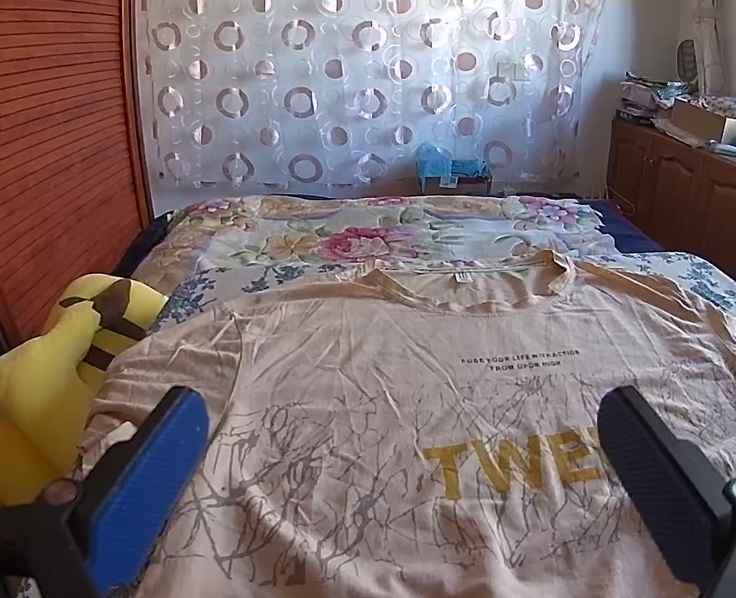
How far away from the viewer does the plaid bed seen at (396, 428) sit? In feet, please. I'd need a view that shows the plaid bed, and this one doesn't.
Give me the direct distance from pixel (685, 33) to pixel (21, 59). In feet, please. 8.9 feet
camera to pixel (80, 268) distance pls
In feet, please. 3.0 feet
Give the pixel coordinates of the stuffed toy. (49, 383)
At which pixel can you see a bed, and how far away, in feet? (377, 230), 4.4 feet
